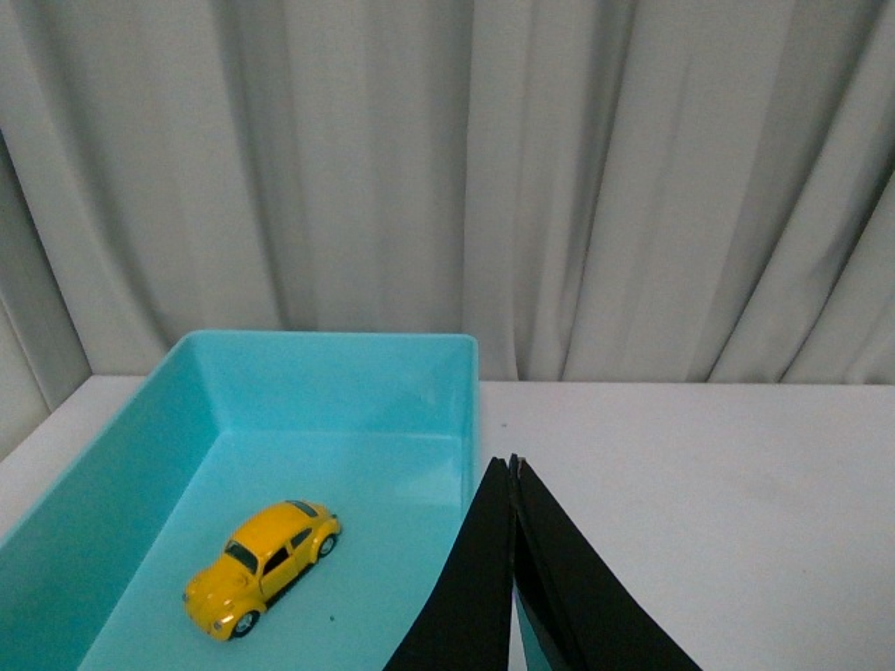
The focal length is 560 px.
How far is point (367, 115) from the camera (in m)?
0.423
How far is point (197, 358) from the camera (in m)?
0.457
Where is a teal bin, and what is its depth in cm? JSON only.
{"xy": [355, 422], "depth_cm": 48.9}
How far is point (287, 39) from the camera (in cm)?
39.9
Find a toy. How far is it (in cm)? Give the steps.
Location: (290, 534)
Opposite edges: (232, 536), (284, 589)
Size in the image = √((284 − 232)² + (589 − 536)²) = 74 px
Real size ≈ 4.7 cm
Distance = focal length × real size ÷ size in the image = 560 × 4.7 ÷ 74 = 35.6 cm
